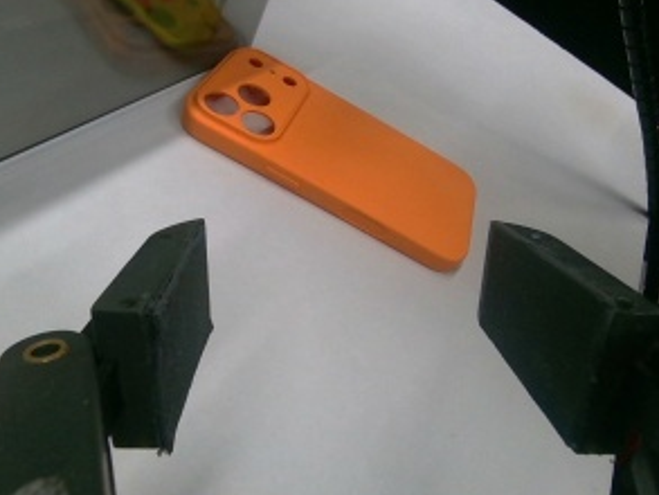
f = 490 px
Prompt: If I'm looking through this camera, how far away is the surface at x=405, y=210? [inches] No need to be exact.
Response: That's 9 inches.

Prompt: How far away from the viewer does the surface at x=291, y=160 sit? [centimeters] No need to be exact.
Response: It's roughly 23 centimeters from the lens.

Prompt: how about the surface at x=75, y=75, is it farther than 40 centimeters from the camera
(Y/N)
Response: N

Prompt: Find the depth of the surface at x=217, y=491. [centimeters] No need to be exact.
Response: That's 14 centimeters.

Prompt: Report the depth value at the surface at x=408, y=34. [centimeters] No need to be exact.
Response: Roughly 38 centimeters from the viewpoint.

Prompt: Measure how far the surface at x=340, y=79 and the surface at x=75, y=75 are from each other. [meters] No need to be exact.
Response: Close to 0.17 meters.

